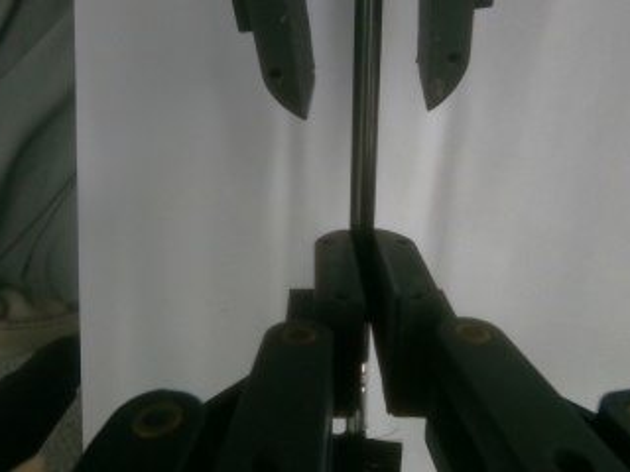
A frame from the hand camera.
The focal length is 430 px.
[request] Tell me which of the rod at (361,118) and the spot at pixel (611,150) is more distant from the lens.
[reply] The spot at pixel (611,150)
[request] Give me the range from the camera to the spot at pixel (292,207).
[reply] 6.4 inches
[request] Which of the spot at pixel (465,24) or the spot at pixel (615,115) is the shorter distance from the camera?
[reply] The spot at pixel (465,24)
